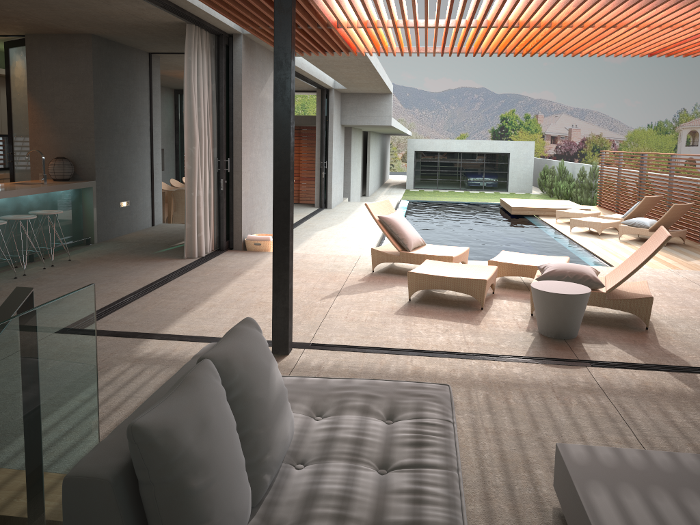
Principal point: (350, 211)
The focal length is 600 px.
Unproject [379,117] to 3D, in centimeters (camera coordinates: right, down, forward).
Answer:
(85, -276, 1762)

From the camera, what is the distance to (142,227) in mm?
10135

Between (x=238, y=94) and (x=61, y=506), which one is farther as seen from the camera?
(x=238, y=94)

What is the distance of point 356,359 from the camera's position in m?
4.28

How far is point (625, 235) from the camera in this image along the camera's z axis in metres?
12.8

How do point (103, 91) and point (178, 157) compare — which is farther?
point (178, 157)

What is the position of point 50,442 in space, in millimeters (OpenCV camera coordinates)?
(-1008, 777, 2032)

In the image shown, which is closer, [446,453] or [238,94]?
[446,453]

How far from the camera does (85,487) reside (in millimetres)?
1399

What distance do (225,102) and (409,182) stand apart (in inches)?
1010

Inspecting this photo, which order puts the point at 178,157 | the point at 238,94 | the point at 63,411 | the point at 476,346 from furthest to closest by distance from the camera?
the point at 178,157 → the point at 238,94 → the point at 476,346 → the point at 63,411

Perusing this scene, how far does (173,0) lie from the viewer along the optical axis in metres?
6.27

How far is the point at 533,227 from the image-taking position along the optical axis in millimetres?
13840

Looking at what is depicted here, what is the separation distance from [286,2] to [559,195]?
1027 inches

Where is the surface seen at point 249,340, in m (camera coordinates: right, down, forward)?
(-0.35, 0.45, 2.11)

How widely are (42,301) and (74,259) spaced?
80.8 inches

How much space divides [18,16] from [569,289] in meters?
6.91

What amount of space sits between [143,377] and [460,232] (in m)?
9.63

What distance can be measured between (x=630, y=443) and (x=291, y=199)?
8.30 ft

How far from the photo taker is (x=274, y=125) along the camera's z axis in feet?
13.7

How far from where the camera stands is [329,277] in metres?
6.94

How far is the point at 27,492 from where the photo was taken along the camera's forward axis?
6.30 feet

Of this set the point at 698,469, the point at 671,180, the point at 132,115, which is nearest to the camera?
the point at 698,469
